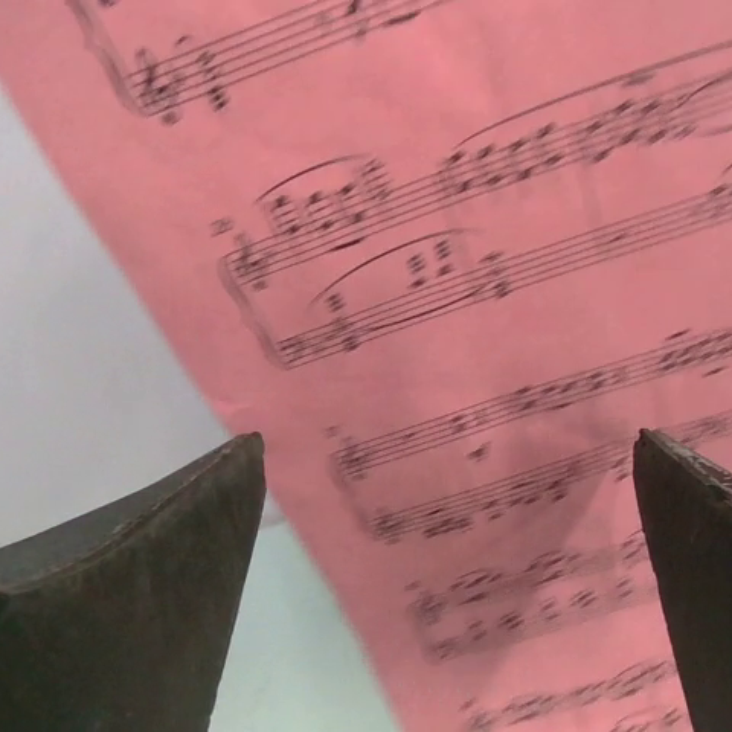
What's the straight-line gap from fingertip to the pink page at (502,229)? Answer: about 2.0in
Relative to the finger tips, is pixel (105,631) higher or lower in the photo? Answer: lower
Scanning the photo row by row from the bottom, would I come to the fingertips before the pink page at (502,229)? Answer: yes
